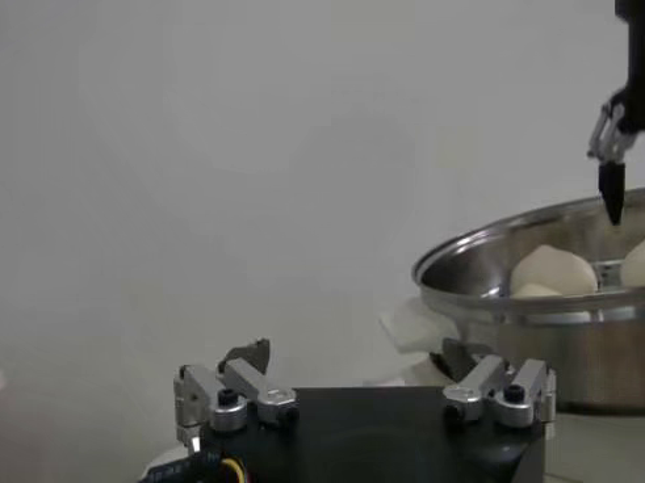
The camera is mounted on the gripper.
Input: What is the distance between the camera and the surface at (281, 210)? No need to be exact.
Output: 62 cm
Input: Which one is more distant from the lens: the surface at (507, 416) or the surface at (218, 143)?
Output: the surface at (218, 143)
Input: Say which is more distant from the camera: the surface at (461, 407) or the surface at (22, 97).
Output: the surface at (22, 97)
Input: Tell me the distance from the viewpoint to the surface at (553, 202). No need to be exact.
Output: 64 cm
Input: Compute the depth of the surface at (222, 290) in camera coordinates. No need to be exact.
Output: 64 cm
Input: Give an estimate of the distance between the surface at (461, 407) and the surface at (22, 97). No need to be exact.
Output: 67 cm
